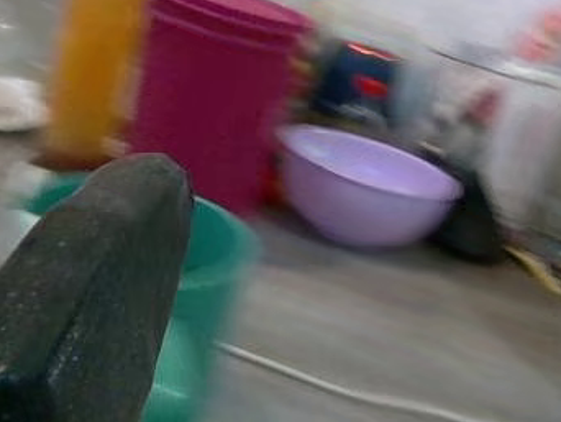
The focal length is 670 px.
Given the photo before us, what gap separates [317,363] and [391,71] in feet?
1.039

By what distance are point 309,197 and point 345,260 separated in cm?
5.2

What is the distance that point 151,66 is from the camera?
1.257ft

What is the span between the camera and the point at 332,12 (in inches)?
24.35

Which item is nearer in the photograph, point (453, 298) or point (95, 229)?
point (95, 229)

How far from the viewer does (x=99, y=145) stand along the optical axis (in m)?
0.478

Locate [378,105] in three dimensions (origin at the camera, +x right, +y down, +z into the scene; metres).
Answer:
(0.085, -0.091, 0.565)

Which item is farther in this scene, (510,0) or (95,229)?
(510,0)

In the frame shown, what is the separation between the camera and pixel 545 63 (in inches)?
21.03

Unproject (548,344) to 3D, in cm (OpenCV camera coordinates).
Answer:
(17.0, 8.4, 41.6)

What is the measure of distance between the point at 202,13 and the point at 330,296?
0.182 metres

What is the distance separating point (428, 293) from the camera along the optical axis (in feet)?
1.458

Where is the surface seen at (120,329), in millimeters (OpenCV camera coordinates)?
(-17, 12, 74)

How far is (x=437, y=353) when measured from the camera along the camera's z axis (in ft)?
1.232

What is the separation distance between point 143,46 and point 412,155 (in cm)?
24.8

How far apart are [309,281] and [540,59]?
0.289 meters

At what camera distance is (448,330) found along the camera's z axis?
40.3 cm

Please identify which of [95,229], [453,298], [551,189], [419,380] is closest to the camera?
[95,229]

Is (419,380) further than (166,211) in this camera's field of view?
Yes

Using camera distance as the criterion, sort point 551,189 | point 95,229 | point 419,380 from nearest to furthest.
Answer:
point 95,229
point 419,380
point 551,189

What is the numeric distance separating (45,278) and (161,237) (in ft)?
0.067

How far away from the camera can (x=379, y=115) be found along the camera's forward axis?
1.858 feet

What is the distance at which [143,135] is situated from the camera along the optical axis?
0.395 meters
